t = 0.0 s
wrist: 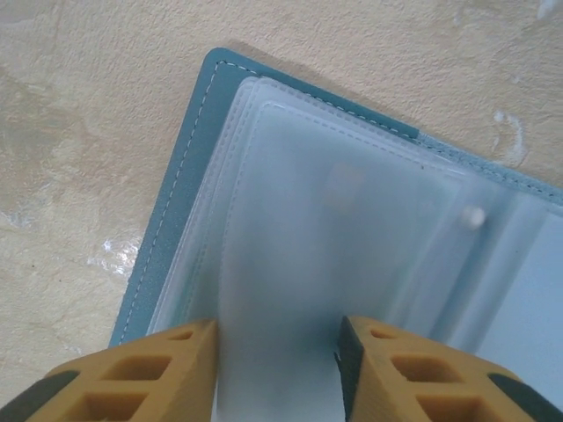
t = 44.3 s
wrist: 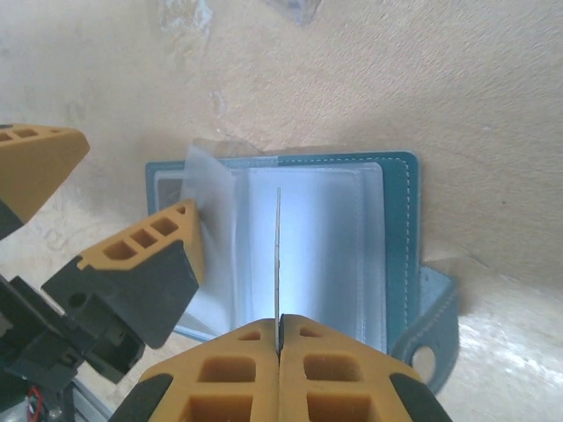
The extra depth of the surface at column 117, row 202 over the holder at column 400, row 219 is 11.6 cm.
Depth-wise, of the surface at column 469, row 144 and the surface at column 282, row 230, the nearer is the surface at column 469, row 144.
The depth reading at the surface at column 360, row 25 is 12.5 cm.
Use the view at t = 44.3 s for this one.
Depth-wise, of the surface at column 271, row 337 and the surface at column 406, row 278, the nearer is the surface at column 271, row 337.
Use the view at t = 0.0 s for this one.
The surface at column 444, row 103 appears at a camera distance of 9.1 cm.
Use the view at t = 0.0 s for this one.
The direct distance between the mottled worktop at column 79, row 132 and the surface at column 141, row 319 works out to 6.0 cm.
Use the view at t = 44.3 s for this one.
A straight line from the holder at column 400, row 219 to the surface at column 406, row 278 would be 2.2 cm long.
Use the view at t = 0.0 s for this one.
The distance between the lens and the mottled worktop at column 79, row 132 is 10.2 cm.
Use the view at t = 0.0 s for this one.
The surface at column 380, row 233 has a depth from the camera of 8.9 cm.
